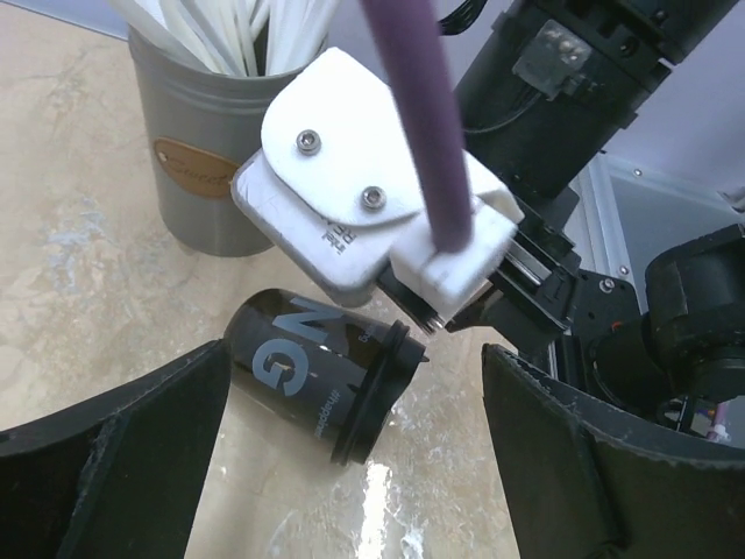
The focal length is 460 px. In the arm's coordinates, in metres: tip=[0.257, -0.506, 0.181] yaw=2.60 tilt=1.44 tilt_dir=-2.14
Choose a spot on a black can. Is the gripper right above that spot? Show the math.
Black can: pixel (324, 366)
Spot straight below the gripper: (354, 358)
Error right in the picture ≈ 0.001 m
Error up in the picture ≈ 0.036 m
Picture right, in the arm's axes = (cos(yaw), sin(yaw)) = (cos(2.60), sin(2.60)) = (-0.857, 0.516)
Picture up, in the arm's axes = (-sin(yaw), cos(yaw)) = (-0.516, -0.857)
Move = error right × picture right + error up × picture up = 0.001 × (-0.857, 0.516) + 0.036 × (-0.516, -0.857) = (-0.019, -0.030) m
New position = tip + move = (0.257, -0.506) + (-0.019, -0.030) = (0.238, -0.536) m
Distance to move = √((-0.019)² + (-0.030)²) = 0.036 m
Lined up (within 0.02 m)? 0.036 ≥ 0.02, so no
